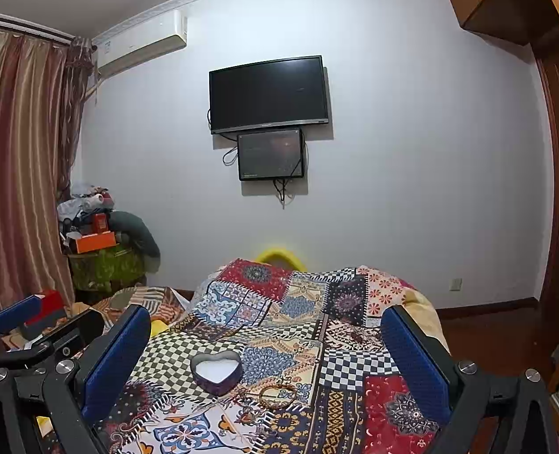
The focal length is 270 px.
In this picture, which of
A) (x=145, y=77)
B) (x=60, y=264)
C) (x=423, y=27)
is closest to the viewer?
(x=423, y=27)

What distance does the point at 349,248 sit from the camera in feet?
5.418

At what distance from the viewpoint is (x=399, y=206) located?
5.076 feet

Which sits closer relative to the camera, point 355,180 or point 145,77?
point 355,180

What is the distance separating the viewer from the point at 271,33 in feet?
4.874

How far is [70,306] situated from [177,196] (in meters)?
1.164

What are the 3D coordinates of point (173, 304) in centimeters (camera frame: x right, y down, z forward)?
(-49.3, 36.2, 118.5)

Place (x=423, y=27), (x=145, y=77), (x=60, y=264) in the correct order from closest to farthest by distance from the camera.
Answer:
(x=423, y=27) → (x=60, y=264) → (x=145, y=77)

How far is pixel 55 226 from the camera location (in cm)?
149.5

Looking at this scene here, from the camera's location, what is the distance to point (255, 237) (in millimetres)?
1750

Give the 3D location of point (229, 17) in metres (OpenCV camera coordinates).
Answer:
(-0.325, -1.494, 1.502)

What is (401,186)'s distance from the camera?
1.523 m

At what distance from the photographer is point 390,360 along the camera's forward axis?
486 mm

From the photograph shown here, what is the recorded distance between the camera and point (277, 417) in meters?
0.334

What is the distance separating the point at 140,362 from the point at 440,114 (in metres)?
1.872

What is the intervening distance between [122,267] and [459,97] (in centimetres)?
251.1

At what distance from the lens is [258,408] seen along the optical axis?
1.178ft

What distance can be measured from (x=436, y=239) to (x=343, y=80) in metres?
1.138

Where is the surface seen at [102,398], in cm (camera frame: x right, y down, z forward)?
(-5.5, 5.5, 6.1)

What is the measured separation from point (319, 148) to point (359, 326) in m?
1.118

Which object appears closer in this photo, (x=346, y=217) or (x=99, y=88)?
(x=346, y=217)

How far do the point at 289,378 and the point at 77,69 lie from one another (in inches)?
106.58
